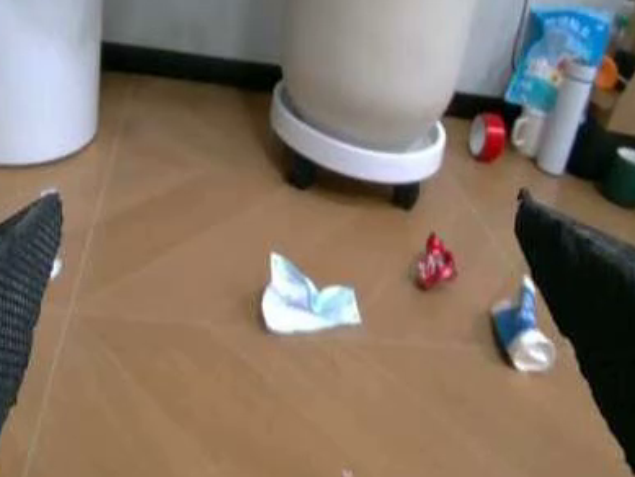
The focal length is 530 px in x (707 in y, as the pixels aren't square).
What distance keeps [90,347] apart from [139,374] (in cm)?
7.9

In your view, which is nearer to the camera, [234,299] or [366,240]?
[234,299]

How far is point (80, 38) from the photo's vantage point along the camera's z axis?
3.130ft

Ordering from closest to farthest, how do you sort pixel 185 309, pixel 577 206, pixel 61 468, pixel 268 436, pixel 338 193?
1. pixel 61 468
2. pixel 268 436
3. pixel 185 309
4. pixel 338 193
5. pixel 577 206

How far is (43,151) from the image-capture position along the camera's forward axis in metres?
0.961

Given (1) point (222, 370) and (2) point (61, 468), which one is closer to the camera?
(2) point (61, 468)

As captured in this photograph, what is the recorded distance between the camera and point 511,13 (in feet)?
5.169

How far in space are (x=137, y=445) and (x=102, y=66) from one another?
3.396 ft

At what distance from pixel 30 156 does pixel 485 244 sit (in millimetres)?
929

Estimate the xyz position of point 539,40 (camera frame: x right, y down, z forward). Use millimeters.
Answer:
(611, -419, 1554)

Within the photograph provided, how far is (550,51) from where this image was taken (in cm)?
152.3

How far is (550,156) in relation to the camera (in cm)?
146.9

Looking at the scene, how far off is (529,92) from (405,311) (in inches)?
32.50

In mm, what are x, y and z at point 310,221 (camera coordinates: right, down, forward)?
(-17, -26, 1051)

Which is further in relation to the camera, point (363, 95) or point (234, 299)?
point (363, 95)

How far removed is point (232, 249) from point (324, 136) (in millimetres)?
277

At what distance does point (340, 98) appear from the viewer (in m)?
1.035

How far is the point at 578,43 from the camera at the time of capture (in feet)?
4.962

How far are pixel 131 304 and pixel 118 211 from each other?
0.214 m

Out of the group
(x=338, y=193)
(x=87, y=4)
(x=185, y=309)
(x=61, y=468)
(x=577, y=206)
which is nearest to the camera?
(x=61, y=468)

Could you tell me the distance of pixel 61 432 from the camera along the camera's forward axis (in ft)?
1.916

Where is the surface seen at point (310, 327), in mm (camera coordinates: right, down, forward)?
(-13, 101, 816)

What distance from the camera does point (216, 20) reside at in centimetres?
142.2
